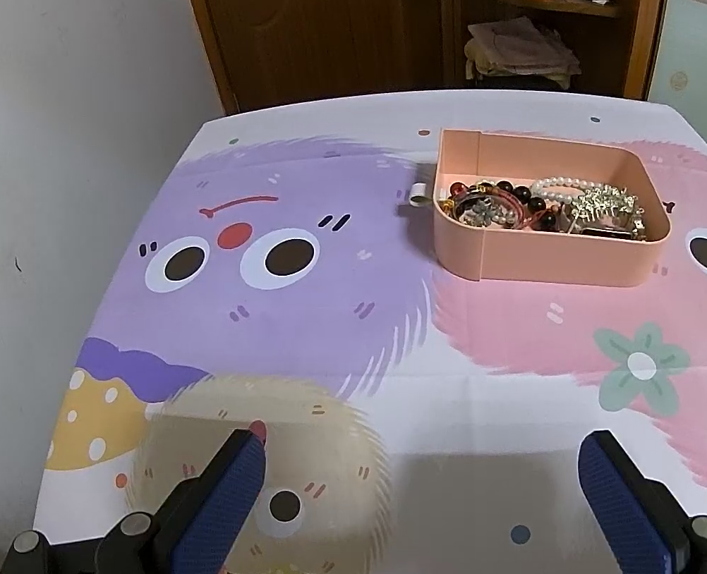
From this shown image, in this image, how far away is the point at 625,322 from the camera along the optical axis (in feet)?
0.835

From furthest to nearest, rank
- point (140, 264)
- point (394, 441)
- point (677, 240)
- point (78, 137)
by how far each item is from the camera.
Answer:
1. point (78, 137)
2. point (140, 264)
3. point (677, 240)
4. point (394, 441)

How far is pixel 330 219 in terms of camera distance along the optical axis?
1.206 feet

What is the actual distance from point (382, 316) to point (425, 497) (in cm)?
12.4

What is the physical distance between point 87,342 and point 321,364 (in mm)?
219

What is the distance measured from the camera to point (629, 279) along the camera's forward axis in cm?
26.7

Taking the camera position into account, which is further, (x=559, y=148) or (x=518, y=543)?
(x=559, y=148)

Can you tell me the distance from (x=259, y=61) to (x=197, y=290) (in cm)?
142.6

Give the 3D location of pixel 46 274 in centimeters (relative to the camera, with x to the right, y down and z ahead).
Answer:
(-67.2, -4.1, 77.4)

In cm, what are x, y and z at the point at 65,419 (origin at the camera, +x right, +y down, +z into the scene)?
(-23.4, 9.7, 27.9)

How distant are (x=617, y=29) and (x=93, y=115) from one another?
1265 mm

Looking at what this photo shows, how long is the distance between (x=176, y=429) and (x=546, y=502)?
23.1 cm

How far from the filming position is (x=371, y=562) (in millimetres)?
190

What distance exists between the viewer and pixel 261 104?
160.2 cm

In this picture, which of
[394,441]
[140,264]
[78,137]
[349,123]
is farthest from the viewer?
[78,137]

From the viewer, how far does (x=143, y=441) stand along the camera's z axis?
258mm

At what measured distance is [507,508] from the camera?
0.195 metres

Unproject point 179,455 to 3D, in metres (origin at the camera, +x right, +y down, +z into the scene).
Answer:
(-0.114, 0.104, 0.247)

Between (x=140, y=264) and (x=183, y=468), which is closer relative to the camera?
(x=183, y=468)

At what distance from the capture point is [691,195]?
33.1 cm

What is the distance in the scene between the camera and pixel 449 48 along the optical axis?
1.346m

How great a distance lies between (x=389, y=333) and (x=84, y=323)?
909 mm

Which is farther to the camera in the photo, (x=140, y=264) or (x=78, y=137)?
(x=78, y=137)
